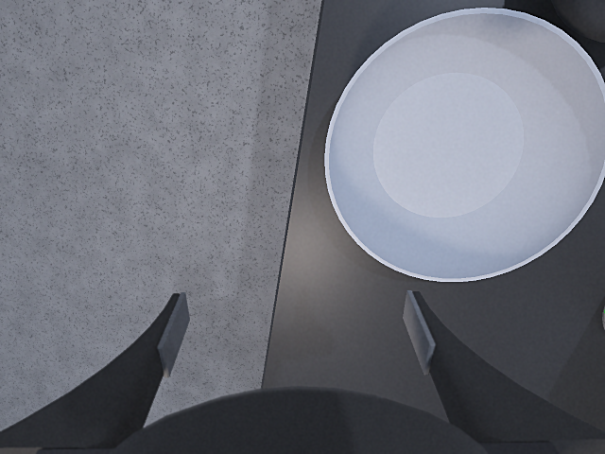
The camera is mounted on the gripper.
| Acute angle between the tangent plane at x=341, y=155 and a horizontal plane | 57° |
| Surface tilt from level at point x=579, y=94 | 63° |
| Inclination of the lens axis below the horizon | 68° |
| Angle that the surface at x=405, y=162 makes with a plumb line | 90° |
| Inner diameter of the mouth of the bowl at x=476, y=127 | 14 centimetres |
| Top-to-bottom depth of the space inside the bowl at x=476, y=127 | 4 centimetres |
